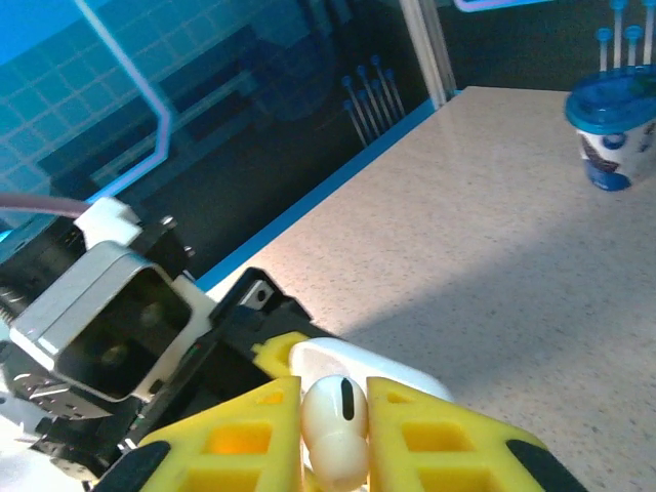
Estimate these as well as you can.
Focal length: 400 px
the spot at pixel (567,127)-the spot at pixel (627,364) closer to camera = spot at pixel (627,364)
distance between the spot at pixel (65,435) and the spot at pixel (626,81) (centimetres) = 65
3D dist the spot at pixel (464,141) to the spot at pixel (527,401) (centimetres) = 45
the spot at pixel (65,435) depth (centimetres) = 35
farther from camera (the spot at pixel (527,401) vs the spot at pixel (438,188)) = spot at pixel (438,188)
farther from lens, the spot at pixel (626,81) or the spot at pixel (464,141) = spot at pixel (464,141)
